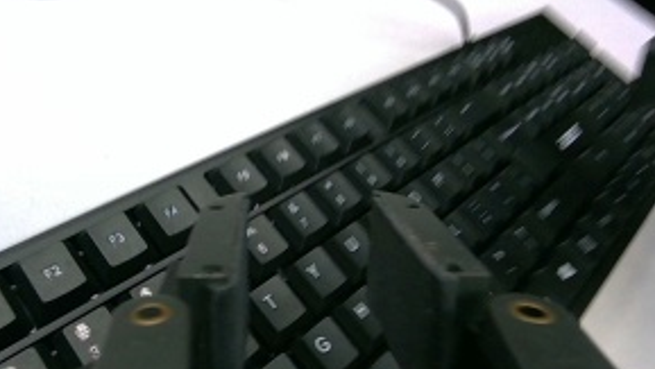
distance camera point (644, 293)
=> Looks like 0.249 meters.
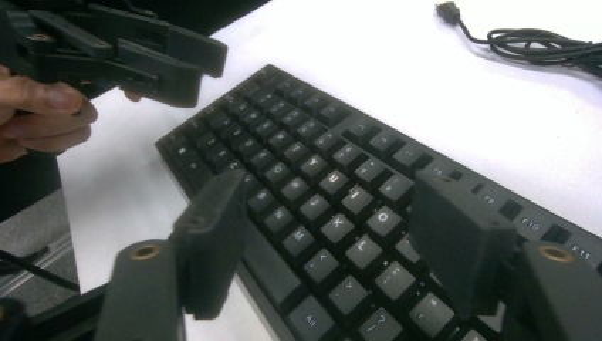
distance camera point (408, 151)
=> Looks like 0.176 meters.
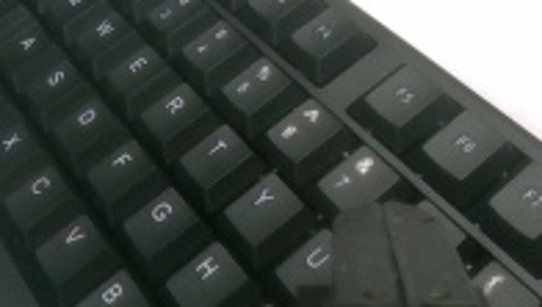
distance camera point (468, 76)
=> Looks like 0.164 meters.
